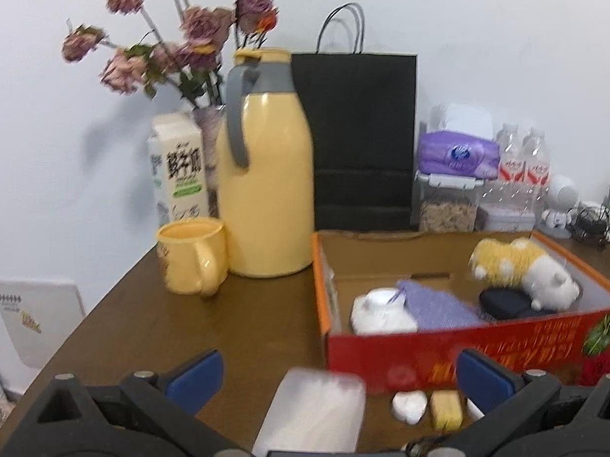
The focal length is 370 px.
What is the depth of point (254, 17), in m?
0.42
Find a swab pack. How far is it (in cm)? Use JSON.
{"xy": [311, 411], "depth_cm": 23.4}
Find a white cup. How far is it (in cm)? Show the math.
Position in the image: (381, 311)
Opposite edges: (351, 313), (406, 309)
Size in pixels = √((406 − 351)² + (313 − 309)²) = 55 px
Real size ≈ 6.0 cm
Distance = focal length × real size ÷ size in pixels = 370 × 6.0 ÷ 55 = 40.4 cm
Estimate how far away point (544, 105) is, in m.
0.65
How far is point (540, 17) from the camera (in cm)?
57.2
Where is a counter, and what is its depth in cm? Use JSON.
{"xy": [147, 316], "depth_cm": 40.4}
